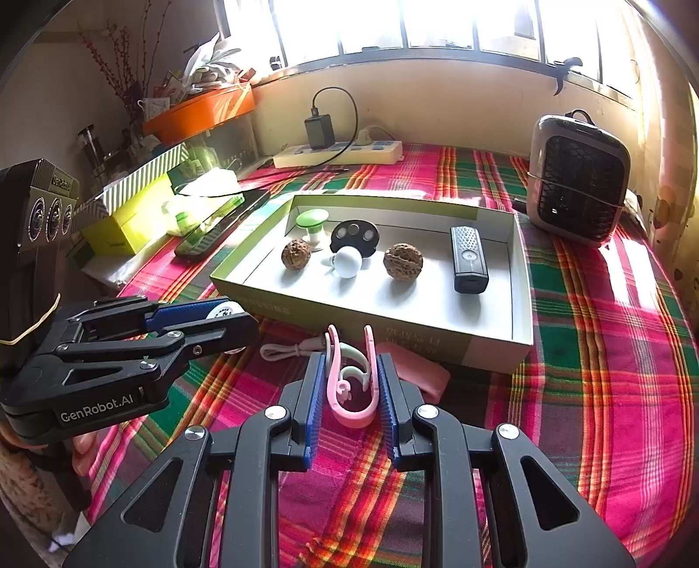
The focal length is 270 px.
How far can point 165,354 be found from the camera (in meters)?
0.09

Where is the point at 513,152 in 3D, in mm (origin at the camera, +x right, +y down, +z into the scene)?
(337, -285, 413)

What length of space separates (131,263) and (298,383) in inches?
17.48

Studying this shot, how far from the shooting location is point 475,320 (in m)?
0.18

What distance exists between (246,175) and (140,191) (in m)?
0.24

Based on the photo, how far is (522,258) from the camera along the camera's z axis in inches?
6.67

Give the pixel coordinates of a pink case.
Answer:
[414, 371]

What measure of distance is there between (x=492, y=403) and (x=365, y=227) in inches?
7.08

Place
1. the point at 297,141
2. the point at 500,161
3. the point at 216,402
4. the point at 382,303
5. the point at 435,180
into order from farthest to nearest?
the point at 297,141
the point at 500,161
the point at 435,180
the point at 382,303
the point at 216,402

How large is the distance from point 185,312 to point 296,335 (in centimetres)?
8.5

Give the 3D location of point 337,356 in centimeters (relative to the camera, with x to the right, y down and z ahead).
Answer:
(-0.4, 2.8, 11.5)

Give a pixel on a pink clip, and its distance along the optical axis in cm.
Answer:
(351, 384), 11.3 cm

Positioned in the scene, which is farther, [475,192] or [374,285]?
[475,192]

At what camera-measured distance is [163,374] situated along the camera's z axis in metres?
0.08

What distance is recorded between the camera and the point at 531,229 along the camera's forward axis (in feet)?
0.80

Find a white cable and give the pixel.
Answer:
[290, 348]

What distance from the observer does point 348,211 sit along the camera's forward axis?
282 mm

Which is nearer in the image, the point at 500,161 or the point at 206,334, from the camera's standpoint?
the point at 206,334

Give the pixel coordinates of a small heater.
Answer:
[579, 177]

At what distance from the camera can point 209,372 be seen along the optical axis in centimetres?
18.5

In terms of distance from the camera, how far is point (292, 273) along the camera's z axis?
24.6 cm
